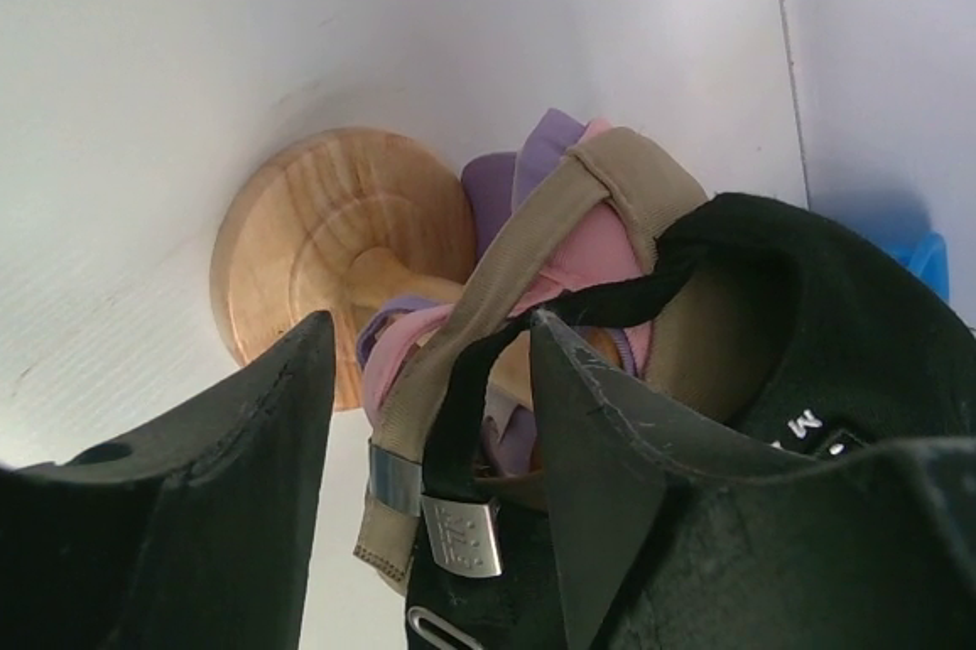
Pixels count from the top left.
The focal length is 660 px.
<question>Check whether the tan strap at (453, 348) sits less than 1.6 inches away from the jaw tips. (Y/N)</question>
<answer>Y.</answer>
